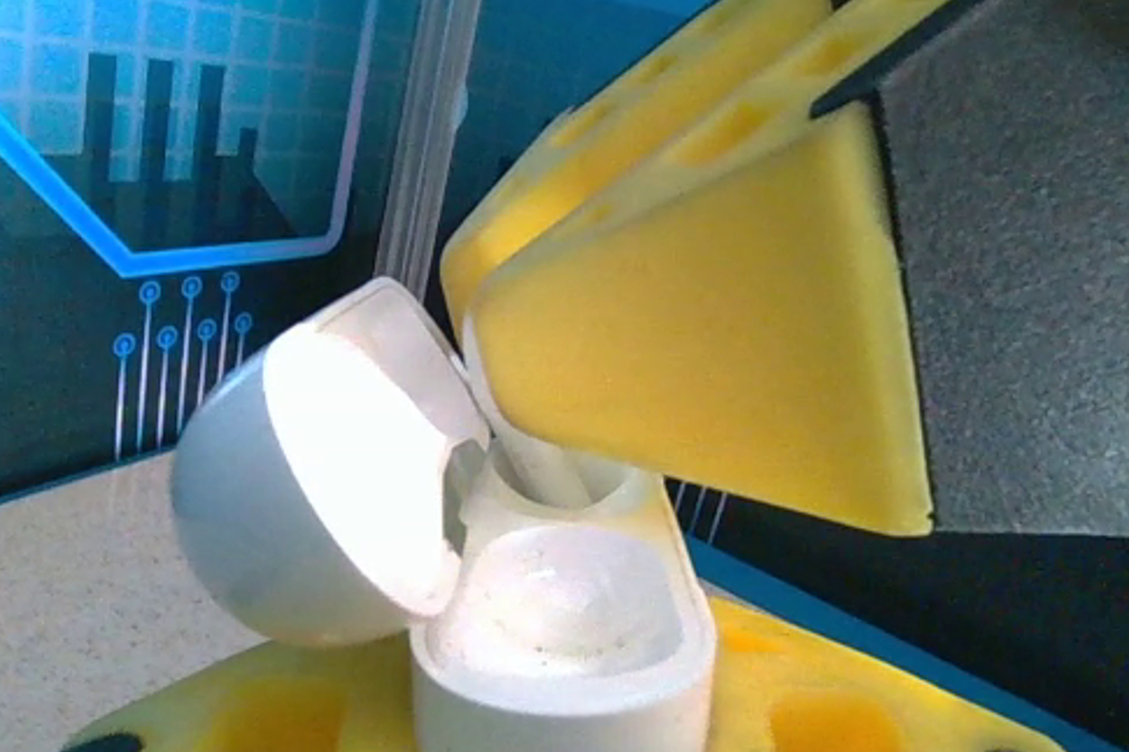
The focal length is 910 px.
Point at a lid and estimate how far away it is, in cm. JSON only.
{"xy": [327, 483], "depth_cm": 5.7}
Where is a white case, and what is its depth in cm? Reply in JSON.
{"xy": [559, 739], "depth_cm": 5.2}
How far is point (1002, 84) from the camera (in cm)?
6.3
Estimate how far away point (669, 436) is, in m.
0.076
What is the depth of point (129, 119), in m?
0.610
